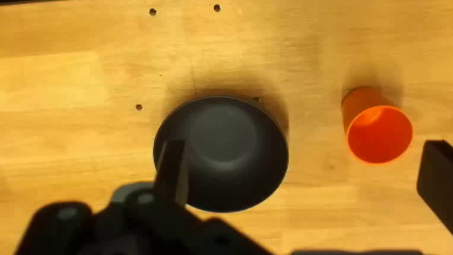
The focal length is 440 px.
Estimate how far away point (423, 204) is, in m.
0.643
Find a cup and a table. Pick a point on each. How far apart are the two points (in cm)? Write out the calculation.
Cup: pixel (378, 132), depth ≈ 56.9 cm
Table: pixel (21, 90), depth ≈ 60.7 cm
Difference across the image ≈ 48.7 cm
Depth difference = 60.7 − 56.9 = 3.8 cm
Straight-line distance = √(difference across the image² + depth difference²) = √(48.7² + 3.8²) = 48.8 cm
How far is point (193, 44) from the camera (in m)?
0.560
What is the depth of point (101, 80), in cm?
59.1
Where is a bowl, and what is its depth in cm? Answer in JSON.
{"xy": [223, 150], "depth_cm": 61.9}
